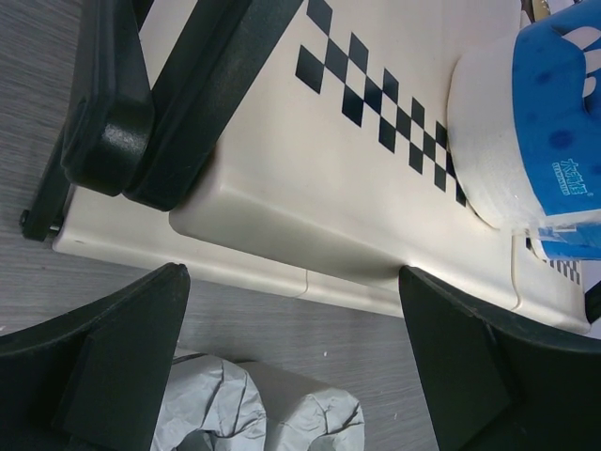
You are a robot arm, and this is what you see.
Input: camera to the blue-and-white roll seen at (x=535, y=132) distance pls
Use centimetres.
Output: roughly 16.5cm
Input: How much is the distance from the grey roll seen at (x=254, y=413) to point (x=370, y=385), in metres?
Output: roughly 0.305m
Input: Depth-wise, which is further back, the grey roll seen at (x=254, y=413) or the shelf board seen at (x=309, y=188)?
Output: the grey roll
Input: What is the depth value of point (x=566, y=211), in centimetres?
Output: roughly 17.3cm
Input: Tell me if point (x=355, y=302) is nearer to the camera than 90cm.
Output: yes
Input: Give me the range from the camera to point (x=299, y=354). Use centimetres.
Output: roughly 40.7cm
